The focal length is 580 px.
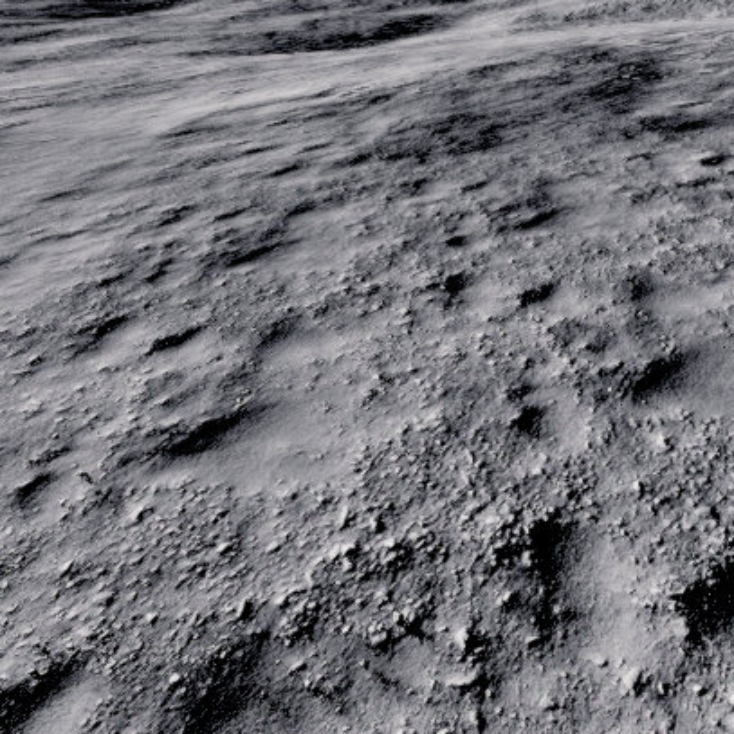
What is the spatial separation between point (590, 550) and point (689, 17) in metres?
101

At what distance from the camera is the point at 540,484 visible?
413 cm

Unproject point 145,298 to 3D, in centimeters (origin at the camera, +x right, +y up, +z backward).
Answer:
(-277, 81, -790)

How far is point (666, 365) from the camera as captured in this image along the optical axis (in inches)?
202

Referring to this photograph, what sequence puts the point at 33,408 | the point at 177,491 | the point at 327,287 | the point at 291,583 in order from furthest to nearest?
the point at 327,287, the point at 33,408, the point at 177,491, the point at 291,583

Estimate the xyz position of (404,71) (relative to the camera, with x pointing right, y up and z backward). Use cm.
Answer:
(147, 1014, -2169)

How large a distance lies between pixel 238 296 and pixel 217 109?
13.0 m

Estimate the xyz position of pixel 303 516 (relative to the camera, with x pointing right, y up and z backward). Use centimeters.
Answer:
(-45, -112, -422)

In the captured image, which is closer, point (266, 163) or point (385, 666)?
point (385, 666)

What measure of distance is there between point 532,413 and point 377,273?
3.46m

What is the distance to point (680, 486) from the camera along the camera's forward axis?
3.90 m

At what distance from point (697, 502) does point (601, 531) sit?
754 millimetres

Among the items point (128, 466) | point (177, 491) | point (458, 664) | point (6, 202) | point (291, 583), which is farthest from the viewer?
point (6, 202)

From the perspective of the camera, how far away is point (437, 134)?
13.4 meters

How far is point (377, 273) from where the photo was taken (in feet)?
25.1

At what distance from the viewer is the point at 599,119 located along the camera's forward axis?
12982mm

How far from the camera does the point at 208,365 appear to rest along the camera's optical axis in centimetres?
626

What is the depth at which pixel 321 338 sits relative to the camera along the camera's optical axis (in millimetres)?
6412

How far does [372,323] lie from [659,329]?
3.01 meters

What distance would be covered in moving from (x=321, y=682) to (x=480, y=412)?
261 cm

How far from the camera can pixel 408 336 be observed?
619 centimetres

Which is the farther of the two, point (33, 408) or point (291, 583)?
point (33, 408)

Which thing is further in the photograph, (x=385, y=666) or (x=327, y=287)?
(x=327, y=287)
